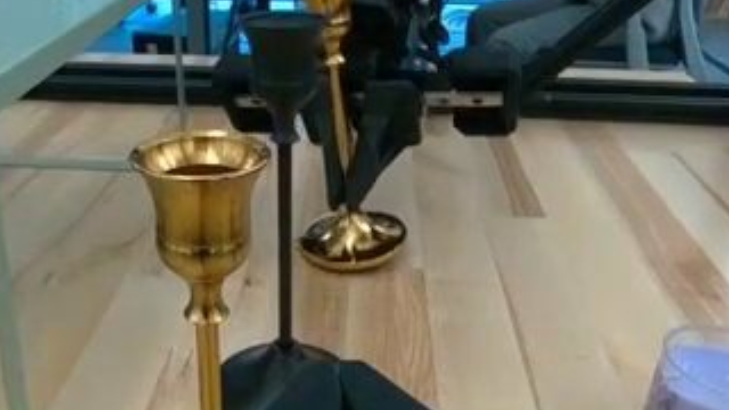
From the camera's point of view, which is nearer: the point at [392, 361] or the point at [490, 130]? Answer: point at [392, 361]
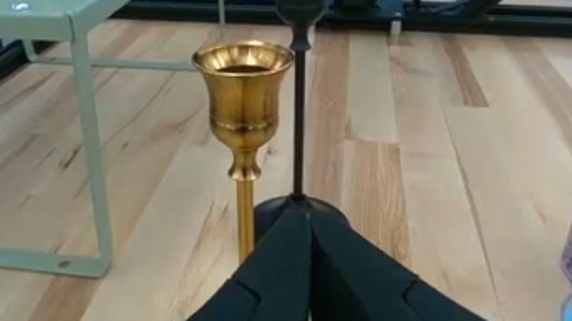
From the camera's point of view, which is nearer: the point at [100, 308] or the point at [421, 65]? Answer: point at [100, 308]
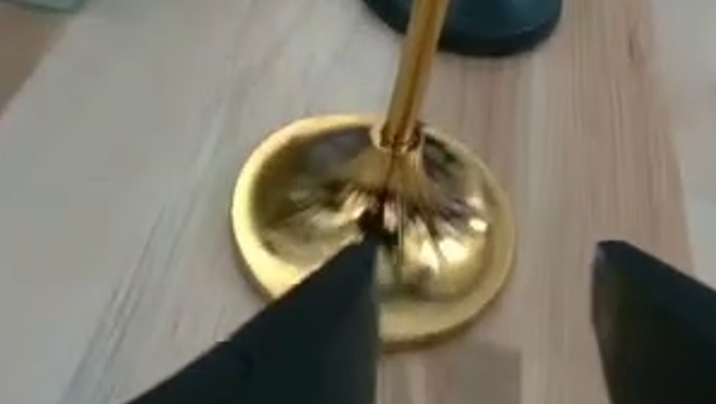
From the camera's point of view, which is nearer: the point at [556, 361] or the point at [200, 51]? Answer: point at [556, 361]
